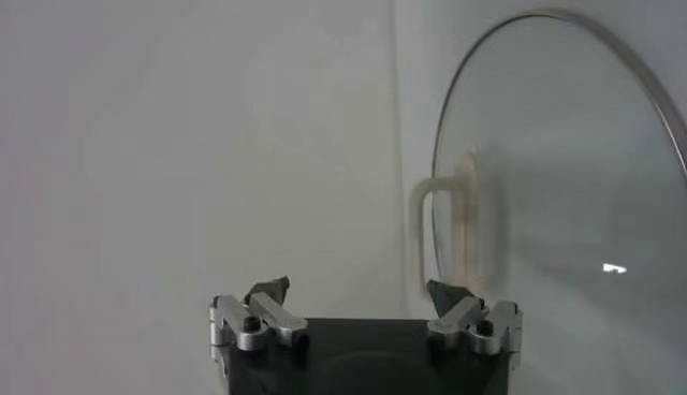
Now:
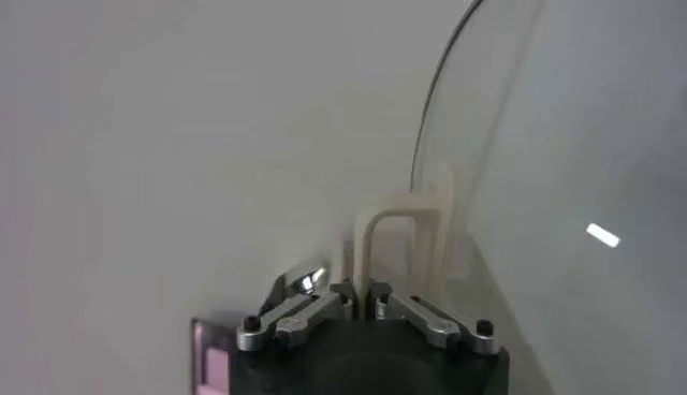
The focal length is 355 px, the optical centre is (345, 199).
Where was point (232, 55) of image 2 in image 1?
[139, 214]
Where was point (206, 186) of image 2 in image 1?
[137, 346]
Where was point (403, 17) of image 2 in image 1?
[282, 146]
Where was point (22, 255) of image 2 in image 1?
out of view
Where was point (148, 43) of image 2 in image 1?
[59, 224]
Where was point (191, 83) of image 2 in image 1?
[105, 248]
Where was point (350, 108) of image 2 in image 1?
[259, 233]
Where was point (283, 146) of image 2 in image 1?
[206, 285]
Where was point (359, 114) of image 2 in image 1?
[269, 236]
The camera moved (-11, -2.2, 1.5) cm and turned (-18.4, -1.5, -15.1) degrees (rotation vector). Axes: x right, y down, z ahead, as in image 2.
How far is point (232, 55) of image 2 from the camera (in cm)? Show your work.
Same point in image 1: (139, 214)
Lens distortion: small
Corrected for the turn = (139, 214) rotated by (18.4, 1.5, 15.1) degrees = (157, 42)
Shift in x = 157 - 232 = -75 px
Pixels from centre = 157 - 345 = -188 px
Depth = (focal length * move right - pixels from centre * move ahead) / shift = (355 * (-11) - (-188) * 1.5) / (-75) = (-3905 - (-282)) / (-75) = -3623 / (-75) = 48.3 cm
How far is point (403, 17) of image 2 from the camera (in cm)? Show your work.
Same point in image 1: (282, 146)
Lens distortion: small
Corrected for the turn = (282, 146) rotated by (18.4, 1.5, 15.1) degrees = (319, 5)
Shift in x = 319 - 403 = -84 px
Pixels from centre = 319 - 345 = -26 px
Depth = (focal length * move right - pixels from centre * move ahead) / shift = (355 * (-11) - (-26) * 1.5) / (-84) = (-3905 - (-39)) / (-84) = -3866 / (-84) = 46.0 cm
